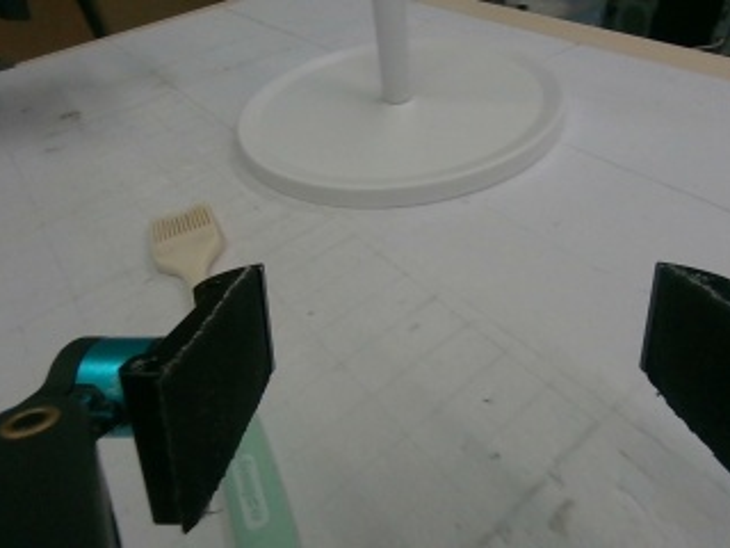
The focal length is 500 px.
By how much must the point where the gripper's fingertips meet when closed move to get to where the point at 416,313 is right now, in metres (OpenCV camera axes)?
(0.003, 0.008, 0.087)

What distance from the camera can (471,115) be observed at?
0.288 meters

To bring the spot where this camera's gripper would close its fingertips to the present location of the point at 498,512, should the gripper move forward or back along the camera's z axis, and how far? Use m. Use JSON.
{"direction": "forward", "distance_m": 0.027}

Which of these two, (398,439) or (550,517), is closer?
(550,517)

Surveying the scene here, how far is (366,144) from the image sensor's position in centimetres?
28.0

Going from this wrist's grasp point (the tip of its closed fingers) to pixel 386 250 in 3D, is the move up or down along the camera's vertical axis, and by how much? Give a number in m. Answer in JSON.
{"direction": "up", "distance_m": 0.020}

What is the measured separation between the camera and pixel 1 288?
25.3 cm

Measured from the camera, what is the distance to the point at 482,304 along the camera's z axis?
7.74 inches

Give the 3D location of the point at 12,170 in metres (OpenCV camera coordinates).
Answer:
(-0.232, -0.069, 0.346)

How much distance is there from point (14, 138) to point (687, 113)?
46.2 cm

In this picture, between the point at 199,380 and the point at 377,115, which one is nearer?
the point at 199,380

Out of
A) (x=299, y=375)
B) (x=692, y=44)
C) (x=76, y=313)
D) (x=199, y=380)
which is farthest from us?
(x=692, y=44)

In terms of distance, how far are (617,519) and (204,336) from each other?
123 mm

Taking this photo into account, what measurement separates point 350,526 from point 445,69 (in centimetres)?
30.0

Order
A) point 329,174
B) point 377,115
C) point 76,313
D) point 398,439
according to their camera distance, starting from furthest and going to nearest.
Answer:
point 377,115 > point 329,174 > point 76,313 > point 398,439

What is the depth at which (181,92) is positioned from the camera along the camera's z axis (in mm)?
408

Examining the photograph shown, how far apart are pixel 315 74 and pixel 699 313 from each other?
0.339 m

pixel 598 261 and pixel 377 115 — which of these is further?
pixel 377 115

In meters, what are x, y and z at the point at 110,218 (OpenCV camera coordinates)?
(-0.140, -0.031, 0.286)

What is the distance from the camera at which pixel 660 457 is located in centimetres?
14.1

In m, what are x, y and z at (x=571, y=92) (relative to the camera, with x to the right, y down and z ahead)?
(0.137, -0.120, 0.318)

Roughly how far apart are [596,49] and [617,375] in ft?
0.990

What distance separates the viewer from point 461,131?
27.6 cm

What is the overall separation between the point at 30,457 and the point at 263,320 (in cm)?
4.9

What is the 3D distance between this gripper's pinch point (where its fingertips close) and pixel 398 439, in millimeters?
67

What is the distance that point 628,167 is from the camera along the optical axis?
248mm

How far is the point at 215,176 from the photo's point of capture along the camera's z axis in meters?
0.302
